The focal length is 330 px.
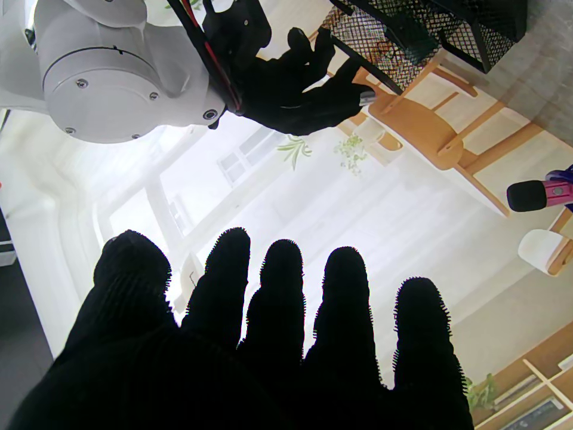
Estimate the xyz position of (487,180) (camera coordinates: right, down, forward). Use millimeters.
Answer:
(270, -47, 450)

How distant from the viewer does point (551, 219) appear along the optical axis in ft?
1.36

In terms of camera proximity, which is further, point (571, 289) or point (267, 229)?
point (267, 229)

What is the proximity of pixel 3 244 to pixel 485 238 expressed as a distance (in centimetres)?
360.2

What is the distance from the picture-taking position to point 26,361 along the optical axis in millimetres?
2327

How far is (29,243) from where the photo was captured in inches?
37.02

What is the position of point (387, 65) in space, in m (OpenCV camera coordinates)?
(0.094, -0.140, 0.311)

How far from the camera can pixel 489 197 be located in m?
0.44

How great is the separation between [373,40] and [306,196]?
283 millimetres

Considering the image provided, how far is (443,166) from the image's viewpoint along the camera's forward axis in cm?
47.5

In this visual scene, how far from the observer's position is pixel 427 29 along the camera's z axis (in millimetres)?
296

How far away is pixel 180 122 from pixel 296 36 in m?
0.16

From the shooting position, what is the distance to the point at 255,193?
607 mm

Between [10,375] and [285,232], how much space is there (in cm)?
283.2

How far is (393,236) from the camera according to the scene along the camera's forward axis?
1.571ft

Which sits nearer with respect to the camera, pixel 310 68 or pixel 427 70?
pixel 310 68

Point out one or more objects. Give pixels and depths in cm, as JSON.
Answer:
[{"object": "pink pen", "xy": [549, 194], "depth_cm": 18.0}]

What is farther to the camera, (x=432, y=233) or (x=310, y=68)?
(x=432, y=233)
